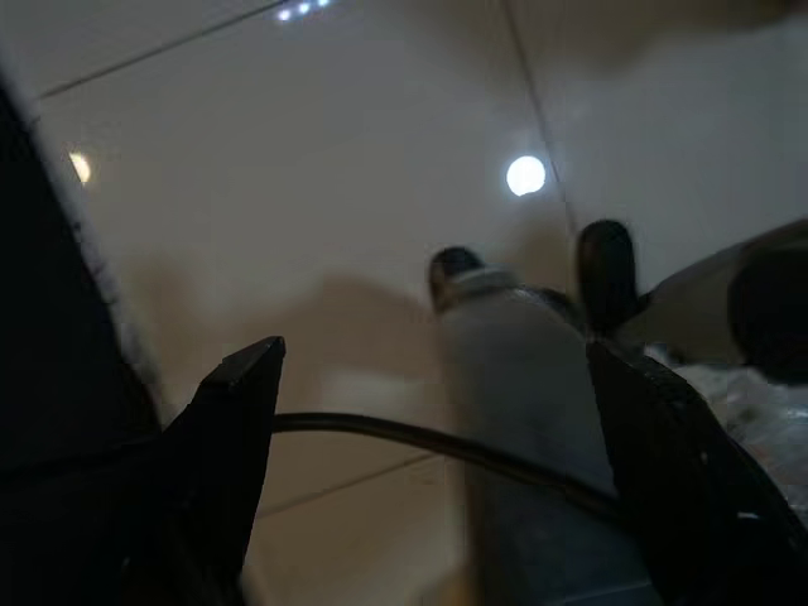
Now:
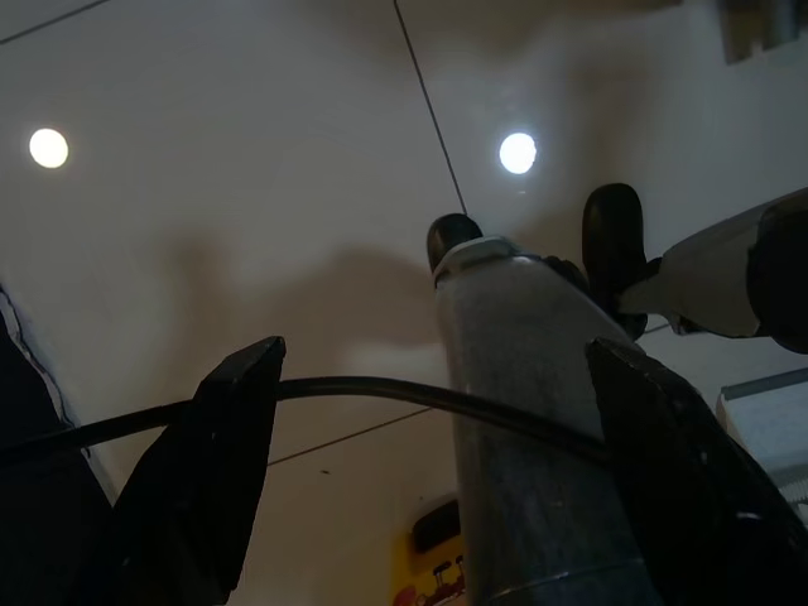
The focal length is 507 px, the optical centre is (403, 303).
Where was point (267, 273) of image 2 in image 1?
[387, 278]
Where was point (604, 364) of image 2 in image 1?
on the gripper
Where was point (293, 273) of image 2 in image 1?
[413, 277]
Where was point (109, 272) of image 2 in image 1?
[228, 278]
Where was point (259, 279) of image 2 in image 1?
[379, 284]
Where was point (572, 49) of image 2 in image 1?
[687, 58]
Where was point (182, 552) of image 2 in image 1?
on the gripper
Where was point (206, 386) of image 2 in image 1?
on the gripper
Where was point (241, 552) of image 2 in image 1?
on the gripper
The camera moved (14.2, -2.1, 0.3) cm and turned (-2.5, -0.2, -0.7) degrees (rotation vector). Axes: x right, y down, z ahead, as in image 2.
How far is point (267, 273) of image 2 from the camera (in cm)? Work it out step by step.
Match in image 1: (387, 278)
Lens distortion: small
With the camera's turn undone = (387, 278) rotated by (2.5, 0.2, 0.7) degrees = (389, 256)
Disparity in x = 389 - 267 = 122 px
Pixels from centre = 389 - 403 = -14 px
Depth = (focal length * move right - pixels from centre * move ahead) / disparity = (507 * 14.2 - (-14) * 0.3) / 122 = (7199.4 - (-4.2)) / 122 = 7203.6 / 122 = 59.0 cm
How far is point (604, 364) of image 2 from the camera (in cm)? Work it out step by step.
Match in image 1: it moves with the camera, so can't triangulate
Estimated depth ≈ 10.2 cm
